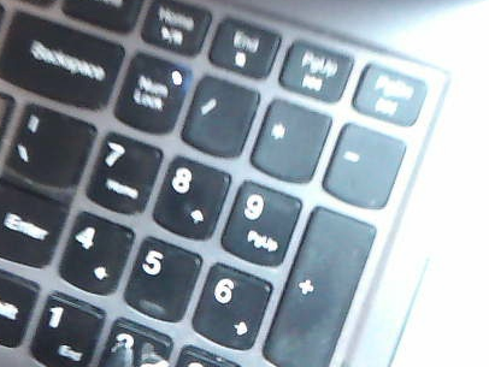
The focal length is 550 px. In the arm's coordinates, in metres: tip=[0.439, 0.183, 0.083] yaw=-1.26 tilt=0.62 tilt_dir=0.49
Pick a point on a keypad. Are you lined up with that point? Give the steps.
Keypad: at (199, 244)
Spot straight below the gripper: (152, 314)
Offset right in the image: about 0.010 m
Offset up in the image: about 0.015 m
Image right, in the arm's axes = (cos(yaw), sin(yaw)) = (cos(-1.26), sin(-1.26)) = (0.306, -0.952)
Image up, in the arm's axes = (-sin(yaw), cos(yaw)) = (0.952, 0.306)
Move = offset right * image right + offset up * image up = 0.010 * (0.306, -0.952) + 0.015 * (0.952, 0.306) = (0.017, -0.005) m
Goal = tip + move = (0.439, 0.183) + (0.017, -0.005) = (0.456, 0.178) m
Distance to move = sqrt(0.017^2 + (-0.005)^2) = 0.018 m
Lined up (within 0.02 m)? 0.018 < 0.02, so yes
